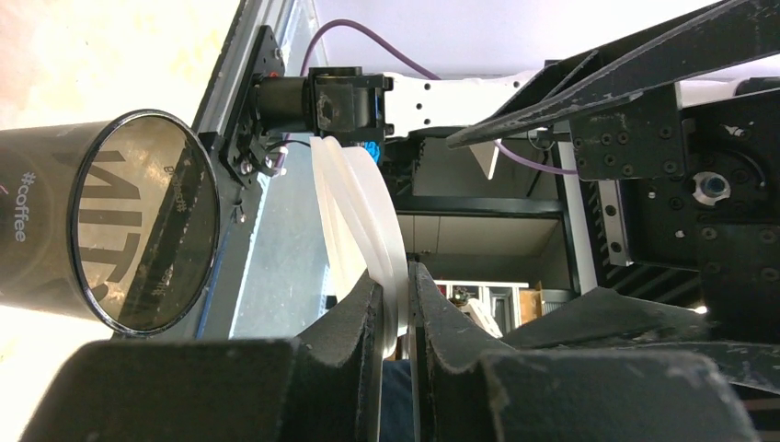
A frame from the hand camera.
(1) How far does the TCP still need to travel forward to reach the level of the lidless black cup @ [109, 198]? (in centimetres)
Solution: 5.3 cm.
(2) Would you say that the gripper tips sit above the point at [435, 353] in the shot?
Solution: Yes.
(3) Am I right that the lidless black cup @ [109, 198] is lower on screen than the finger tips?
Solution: No.
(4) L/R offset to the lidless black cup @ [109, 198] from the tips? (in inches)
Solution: Left: 5.6 in.
